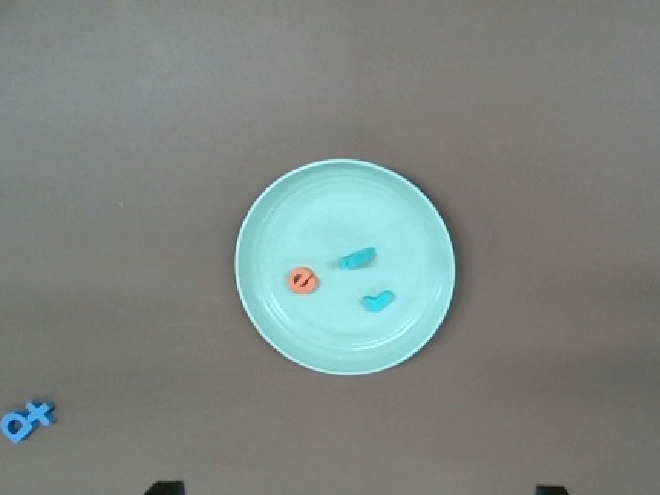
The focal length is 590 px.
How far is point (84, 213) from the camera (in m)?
0.56
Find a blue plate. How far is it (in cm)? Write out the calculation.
Pixel: (368, 314)
Edge pixels: (236, 267), (454, 267)
Apparent size = 454 - 236 = 218 px
Real size ~ 19.6 cm
Distance = focal length * real size / apparent size = 590 * 19.6 / 218 = 53.0 cm
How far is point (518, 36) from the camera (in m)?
0.50
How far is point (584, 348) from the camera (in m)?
0.56
